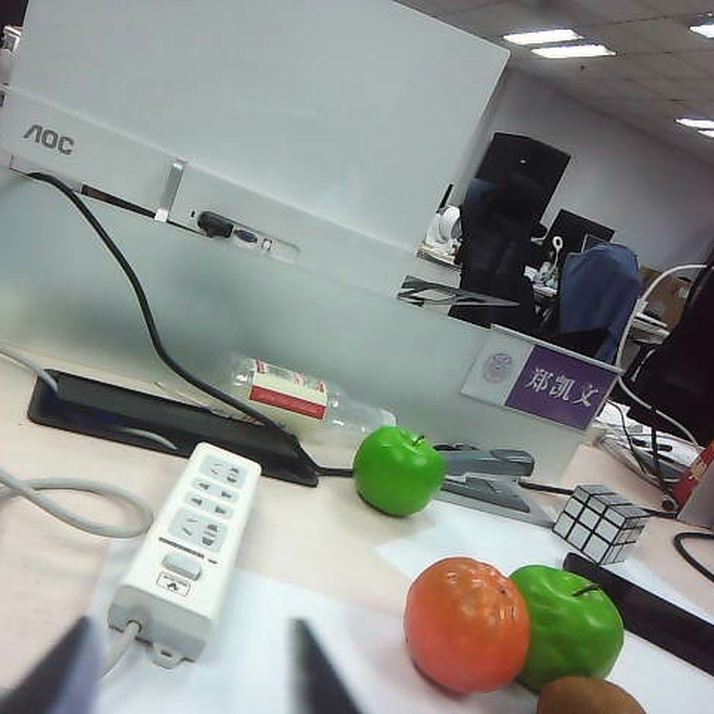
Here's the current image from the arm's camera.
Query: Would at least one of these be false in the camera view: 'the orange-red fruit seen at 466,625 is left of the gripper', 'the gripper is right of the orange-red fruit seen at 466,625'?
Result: yes
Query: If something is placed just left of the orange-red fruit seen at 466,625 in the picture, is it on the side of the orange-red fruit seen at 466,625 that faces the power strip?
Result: yes
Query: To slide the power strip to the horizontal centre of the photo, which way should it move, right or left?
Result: right
